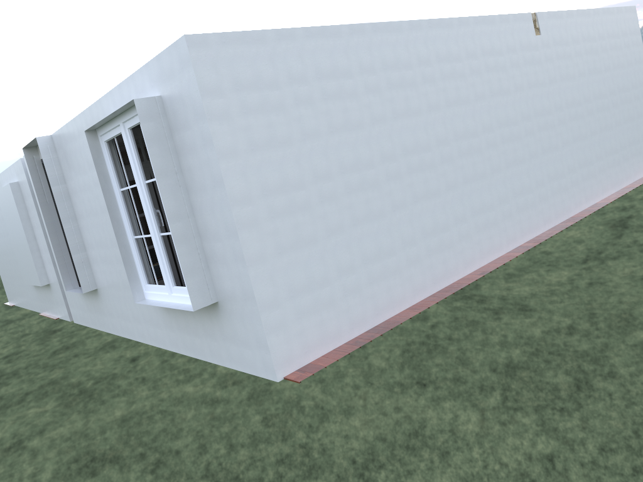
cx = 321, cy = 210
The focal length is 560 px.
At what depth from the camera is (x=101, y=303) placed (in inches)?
324

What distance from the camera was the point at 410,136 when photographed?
240 inches

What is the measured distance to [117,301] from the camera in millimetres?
7623

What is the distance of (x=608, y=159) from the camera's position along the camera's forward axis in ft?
29.7

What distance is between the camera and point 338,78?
18.1ft

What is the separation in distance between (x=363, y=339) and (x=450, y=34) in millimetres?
3813

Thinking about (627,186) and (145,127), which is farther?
(627,186)

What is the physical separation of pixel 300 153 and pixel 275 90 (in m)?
0.61

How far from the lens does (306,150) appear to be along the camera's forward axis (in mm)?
5188

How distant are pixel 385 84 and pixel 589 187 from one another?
4479 mm

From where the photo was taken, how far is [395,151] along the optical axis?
19.5 feet

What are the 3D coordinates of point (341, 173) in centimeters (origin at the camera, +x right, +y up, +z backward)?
(19, 36, -543)

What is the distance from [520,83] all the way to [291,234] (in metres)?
4.39

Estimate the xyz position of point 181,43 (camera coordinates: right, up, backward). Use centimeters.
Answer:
(-115, 137, -457)

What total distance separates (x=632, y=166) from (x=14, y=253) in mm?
12596

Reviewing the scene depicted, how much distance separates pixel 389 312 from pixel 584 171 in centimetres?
466

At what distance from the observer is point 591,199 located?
8.59 meters

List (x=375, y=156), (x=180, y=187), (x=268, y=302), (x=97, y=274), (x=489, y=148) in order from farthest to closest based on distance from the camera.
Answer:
(x=97, y=274) > (x=489, y=148) > (x=375, y=156) > (x=180, y=187) > (x=268, y=302)

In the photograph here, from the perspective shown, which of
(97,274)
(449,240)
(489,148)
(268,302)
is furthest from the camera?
(97,274)

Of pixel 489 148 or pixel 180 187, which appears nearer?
pixel 180 187

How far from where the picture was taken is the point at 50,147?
26.0ft

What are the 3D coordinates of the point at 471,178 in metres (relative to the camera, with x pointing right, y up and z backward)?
(1.81, 0.38, -6.73)

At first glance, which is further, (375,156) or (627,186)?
(627,186)
